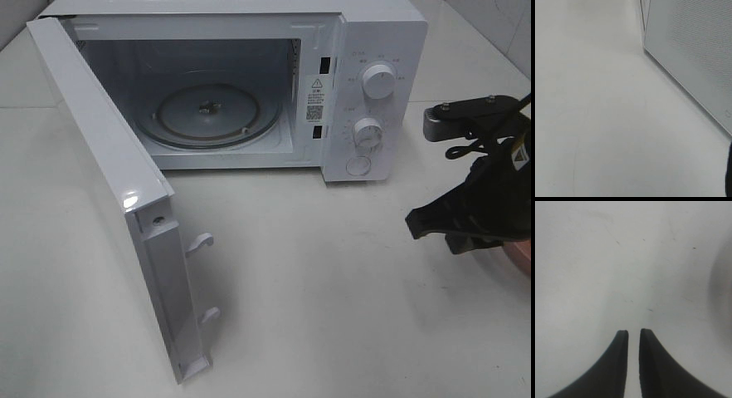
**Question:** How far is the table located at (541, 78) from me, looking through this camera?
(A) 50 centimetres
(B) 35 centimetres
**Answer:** (A) 50 centimetres

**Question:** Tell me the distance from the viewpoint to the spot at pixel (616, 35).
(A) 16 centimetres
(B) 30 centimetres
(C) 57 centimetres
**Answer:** (C) 57 centimetres

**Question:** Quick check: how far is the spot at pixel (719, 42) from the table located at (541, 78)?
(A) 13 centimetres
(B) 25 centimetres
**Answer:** (B) 25 centimetres

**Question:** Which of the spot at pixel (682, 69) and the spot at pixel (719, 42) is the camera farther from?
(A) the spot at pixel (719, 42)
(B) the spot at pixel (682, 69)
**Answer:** (B) the spot at pixel (682, 69)

